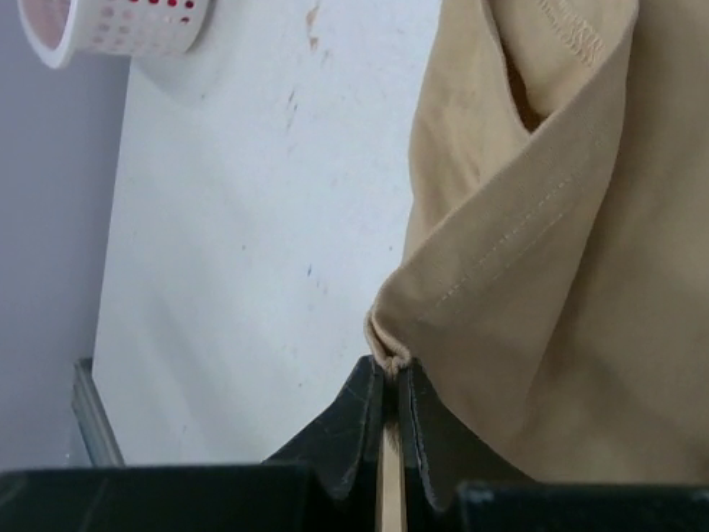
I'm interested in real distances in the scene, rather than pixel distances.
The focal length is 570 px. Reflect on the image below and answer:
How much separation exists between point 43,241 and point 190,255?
0.924 feet

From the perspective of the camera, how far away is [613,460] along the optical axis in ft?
0.527

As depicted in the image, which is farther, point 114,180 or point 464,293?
point 114,180

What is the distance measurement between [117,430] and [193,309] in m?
0.265

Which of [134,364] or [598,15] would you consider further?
[134,364]

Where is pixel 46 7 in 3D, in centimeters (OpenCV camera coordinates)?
(-24.9, -20.9, 49.0)

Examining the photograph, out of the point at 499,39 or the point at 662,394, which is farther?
the point at 499,39

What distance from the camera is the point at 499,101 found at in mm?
191

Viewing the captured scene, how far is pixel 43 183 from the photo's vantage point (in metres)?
0.598

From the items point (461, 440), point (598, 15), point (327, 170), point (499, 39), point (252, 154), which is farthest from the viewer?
point (252, 154)

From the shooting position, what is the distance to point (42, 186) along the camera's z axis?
0.598 m

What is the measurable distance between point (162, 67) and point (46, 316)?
35.0 cm

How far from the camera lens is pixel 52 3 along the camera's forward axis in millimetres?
494

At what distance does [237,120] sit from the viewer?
370 millimetres

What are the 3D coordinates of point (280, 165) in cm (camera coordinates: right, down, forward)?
(-4.1, -5.6, 32.7)

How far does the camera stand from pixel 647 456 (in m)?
0.153

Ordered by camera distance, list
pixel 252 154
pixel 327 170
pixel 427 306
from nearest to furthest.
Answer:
pixel 427 306
pixel 327 170
pixel 252 154

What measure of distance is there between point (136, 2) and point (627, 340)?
34.9 centimetres

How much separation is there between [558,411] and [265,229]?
0.709ft

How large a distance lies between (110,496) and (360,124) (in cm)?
24.8

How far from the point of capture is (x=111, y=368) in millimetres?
620

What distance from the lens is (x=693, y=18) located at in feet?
0.493

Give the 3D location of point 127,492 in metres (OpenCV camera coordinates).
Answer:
(-0.013, 0.013, 0.034)
